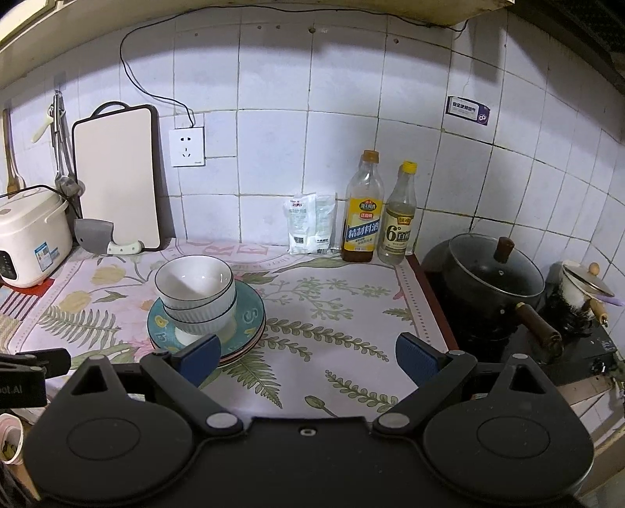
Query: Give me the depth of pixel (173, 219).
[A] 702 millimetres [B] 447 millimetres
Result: A
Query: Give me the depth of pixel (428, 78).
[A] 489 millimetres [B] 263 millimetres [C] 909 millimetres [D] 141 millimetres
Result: A
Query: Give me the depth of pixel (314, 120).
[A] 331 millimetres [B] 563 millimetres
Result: B
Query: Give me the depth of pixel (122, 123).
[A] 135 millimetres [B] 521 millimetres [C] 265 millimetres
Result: B
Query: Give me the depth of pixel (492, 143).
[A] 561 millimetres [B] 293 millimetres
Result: A
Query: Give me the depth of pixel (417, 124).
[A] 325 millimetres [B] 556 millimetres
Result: B
